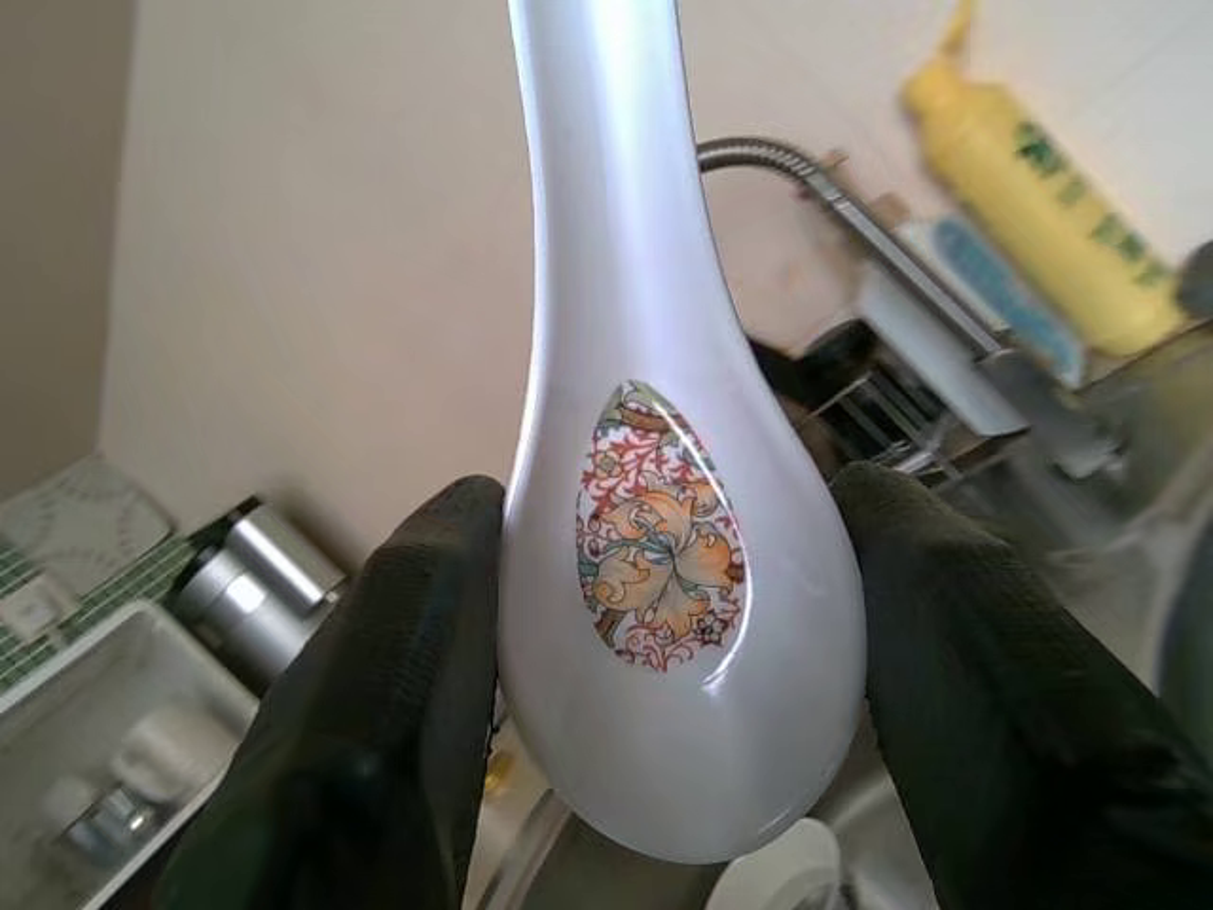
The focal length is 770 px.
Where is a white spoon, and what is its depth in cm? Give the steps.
Position in the image: (664, 476)
Edge pixels: (681, 61), (681, 859)
Size in the image = 859 - 61 = 798 px
True size ≈ 9.6 cm
Depth = focal length · true size / size in the image = 770 · 9.6 / 798 = 9.3 cm
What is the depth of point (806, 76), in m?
0.458
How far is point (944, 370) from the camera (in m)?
0.445
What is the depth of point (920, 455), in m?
0.472
